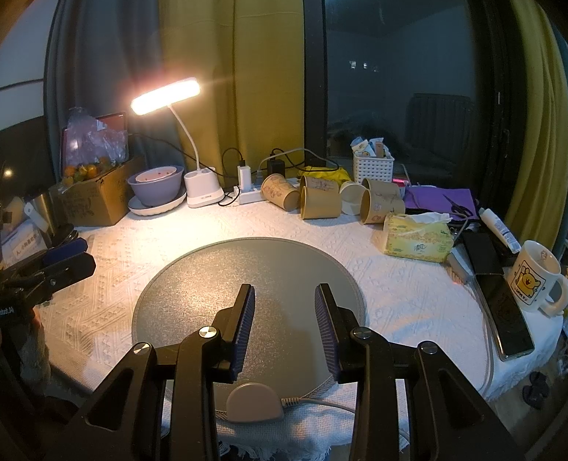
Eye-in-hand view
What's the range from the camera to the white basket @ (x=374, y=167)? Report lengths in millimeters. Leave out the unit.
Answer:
507
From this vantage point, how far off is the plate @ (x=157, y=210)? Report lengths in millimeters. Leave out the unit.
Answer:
503
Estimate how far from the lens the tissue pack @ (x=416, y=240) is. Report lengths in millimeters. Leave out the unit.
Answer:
321
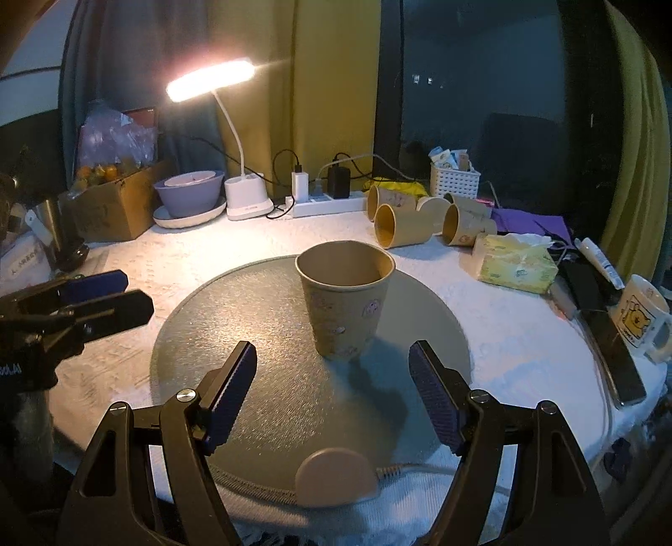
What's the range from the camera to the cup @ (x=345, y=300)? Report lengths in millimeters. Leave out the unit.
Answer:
168
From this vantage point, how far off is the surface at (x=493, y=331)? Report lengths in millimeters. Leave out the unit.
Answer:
238
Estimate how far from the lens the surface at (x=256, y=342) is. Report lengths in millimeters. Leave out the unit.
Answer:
231
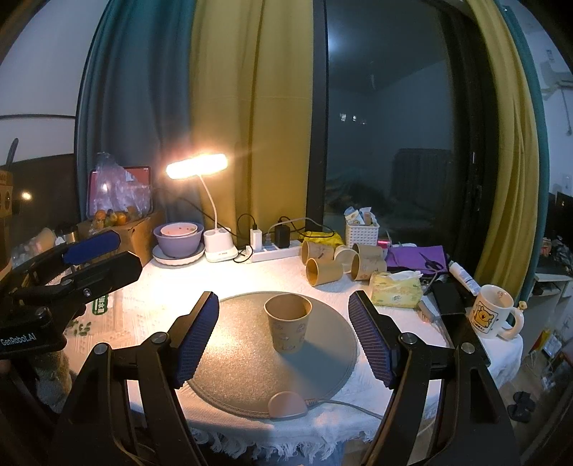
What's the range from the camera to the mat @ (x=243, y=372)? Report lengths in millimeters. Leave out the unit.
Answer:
286
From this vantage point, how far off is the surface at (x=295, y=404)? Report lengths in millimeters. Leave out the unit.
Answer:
227
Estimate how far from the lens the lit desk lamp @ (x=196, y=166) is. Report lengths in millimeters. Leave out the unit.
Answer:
497
